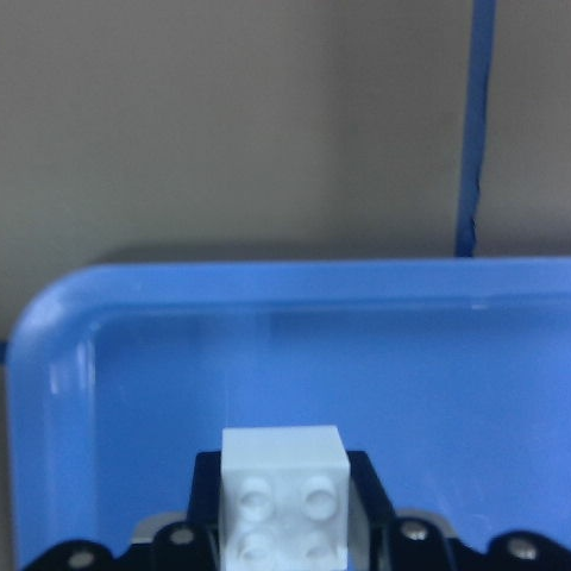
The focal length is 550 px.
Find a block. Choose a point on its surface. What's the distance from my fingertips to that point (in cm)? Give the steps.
Where the fingertips would meet: pixel (280, 485), depth ≈ 16.0 cm
Block: pixel (283, 514), depth ≈ 13.8 cm
Forward = object depth - fingertip depth = 13.8 - 16.0 = -2.2 cm
Right of the fingertips ≈ -0.1 cm
Down from the fingertips ≈ -0.1 cm
Straight-line distance = √(forward² + right² + down²) = √((-2.2)² + (-0.1)² + (-0.1)²) = 2.2 cm
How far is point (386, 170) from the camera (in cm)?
22.8
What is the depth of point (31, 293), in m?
0.219
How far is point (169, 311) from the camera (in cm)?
22.4
